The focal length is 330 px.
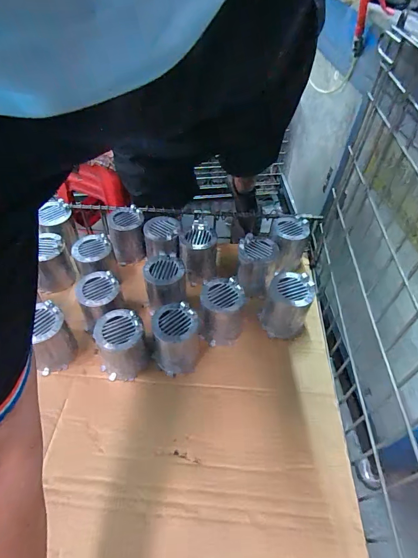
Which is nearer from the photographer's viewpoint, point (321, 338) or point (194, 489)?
point (194, 489)

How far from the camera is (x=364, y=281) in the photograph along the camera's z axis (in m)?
0.56

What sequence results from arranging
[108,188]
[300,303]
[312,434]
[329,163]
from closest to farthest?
[312,434]
[300,303]
[108,188]
[329,163]

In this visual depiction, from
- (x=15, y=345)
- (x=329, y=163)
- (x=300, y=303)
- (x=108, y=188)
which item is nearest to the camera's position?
(x=15, y=345)

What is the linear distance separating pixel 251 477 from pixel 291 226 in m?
0.52

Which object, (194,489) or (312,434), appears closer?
(194,489)

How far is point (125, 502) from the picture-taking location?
506 mm

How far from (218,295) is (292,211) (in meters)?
0.90

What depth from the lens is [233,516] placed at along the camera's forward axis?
0.49 meters

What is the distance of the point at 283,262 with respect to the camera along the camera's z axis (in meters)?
0.79

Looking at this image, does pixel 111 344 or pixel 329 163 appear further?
pixel 329 163

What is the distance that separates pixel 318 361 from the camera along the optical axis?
0.66 meters

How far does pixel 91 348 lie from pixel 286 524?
45.6 centimetres

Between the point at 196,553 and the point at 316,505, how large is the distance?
0.621ft

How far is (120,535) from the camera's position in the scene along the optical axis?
0.48 m

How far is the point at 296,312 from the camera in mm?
643

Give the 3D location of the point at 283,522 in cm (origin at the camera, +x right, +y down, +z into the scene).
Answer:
(10.9, 35.6, 49.3)

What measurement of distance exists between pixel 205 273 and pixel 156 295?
0.455 ft

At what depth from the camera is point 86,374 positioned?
2.113ft

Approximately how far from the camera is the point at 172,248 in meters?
0.76

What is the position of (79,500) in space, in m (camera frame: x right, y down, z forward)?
(-0.195, 0.333, 0.496)

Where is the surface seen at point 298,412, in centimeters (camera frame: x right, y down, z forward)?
(15.9, 23.8, 59.7)

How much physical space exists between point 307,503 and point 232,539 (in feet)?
0.41
